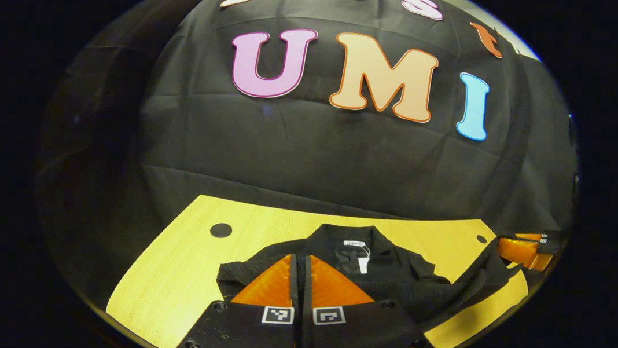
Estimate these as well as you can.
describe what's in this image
A fisheye wrist view of a gripper with orange fingers and square markers over a black garment on a light table, with a black cloth backdrop carrying colourful letters including U, M and I.

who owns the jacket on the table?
can't tell from the photo

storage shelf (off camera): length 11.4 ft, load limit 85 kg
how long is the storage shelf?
The storage shelf is 11.4 ft long.

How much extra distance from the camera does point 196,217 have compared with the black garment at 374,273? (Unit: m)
Roughly 0.073 m.

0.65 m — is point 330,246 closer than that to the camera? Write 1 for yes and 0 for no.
1

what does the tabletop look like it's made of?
It looks like light wood or a wood-effect laminate.

